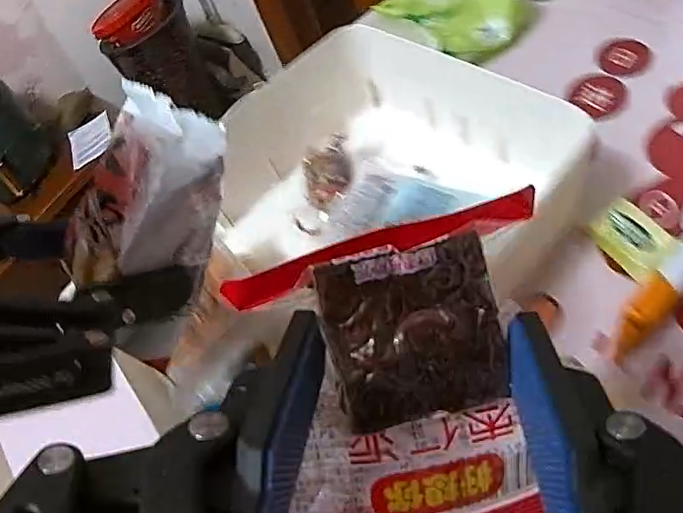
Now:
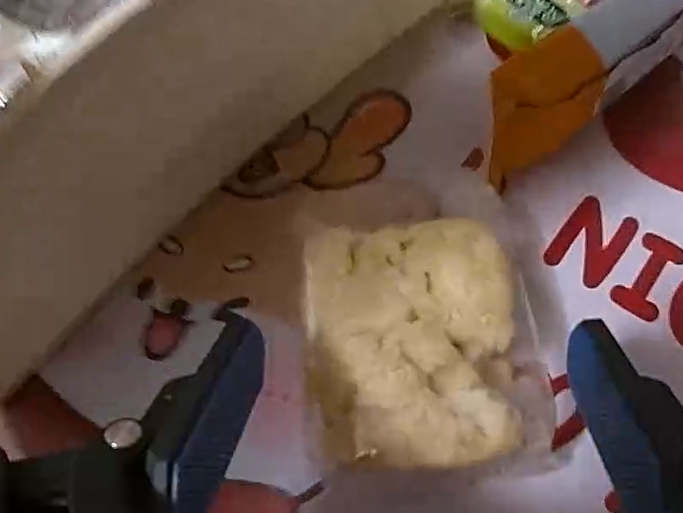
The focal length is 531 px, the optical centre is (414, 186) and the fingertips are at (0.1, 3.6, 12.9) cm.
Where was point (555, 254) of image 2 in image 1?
[647, 392]
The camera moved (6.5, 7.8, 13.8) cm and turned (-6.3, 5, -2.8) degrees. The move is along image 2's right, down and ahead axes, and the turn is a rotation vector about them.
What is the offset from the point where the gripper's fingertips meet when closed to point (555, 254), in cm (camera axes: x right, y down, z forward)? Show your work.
Same point in image 1: (647, 392)
Lens distortion: too large to triangulate
Depth ~ 17.1 cm
Right of the camera ~ 4.7 cm
Down from the camera ~ 2.3 cm
Offset = (right, down, depth) - fingertips = (4.7, 2.3, 17.1) - (0.1, 3.6, 12.9) = (4.6, -1.3, 4.2) cm
Would closing now pinch that exact spot? no
